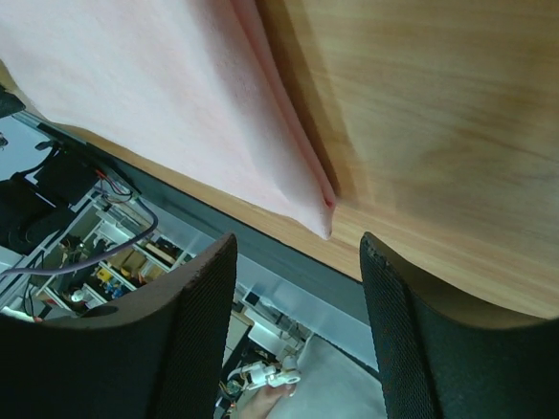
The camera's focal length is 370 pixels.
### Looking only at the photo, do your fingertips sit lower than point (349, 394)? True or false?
False.

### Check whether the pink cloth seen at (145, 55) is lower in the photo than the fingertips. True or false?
False.

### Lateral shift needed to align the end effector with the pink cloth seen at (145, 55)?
Approximately 51mm left.

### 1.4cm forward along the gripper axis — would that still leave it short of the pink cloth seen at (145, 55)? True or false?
True

